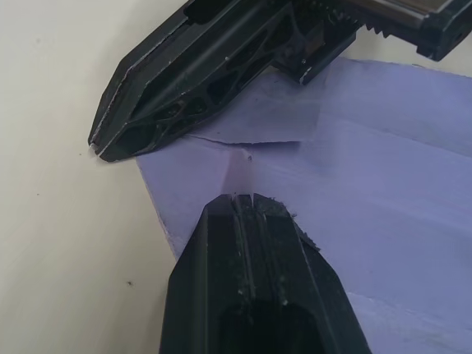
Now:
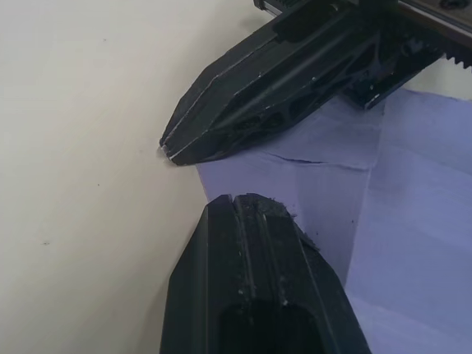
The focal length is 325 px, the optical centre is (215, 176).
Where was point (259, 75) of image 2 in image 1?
[167, 61]
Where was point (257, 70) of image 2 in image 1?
[166, 55]
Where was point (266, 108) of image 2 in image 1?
[179, 93]
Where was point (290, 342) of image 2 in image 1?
on the gripper
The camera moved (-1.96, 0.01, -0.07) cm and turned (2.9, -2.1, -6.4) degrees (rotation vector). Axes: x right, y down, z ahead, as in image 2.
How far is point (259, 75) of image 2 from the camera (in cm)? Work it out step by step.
Match in image 1: (167, 61)
Lens distortion: small
Without the rotation = (167, 61) rotated by (-2.9, 2.1, 6.4) degrees = (192, 76)
Disparity in x = 192 - 259 = -67 px
Pixels from centre = 192 - 215 = -23 px
Depth = (focal length * move right - pixels from centre * move ahead) / disparity = (325 * (-1.96) - (-23) * (-0.07)) / (-67) = (-637 - 1.61) / (-67) = -638.61 / (-67) = 9.5 cm
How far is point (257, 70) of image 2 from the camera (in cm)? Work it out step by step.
Match in image 1: (166, 55)
Lens distortion: small
Without the rotation = (166, 55) rotated by (-2.9, 2.1, 6.4) degrees = (191, 70)
Disparity in x = 191 - 257 = -66 px
Pixels from centre = 191 - 215 = -24 px
Depth = (focal length * move right - pixels from centre * move ahead) / disparity = (325 * (-1.96) - (-24) * (-0.07)) / (-66) = (-637 - 1.68) / (-66) = -638.68 / (-66) = 9.7 cm
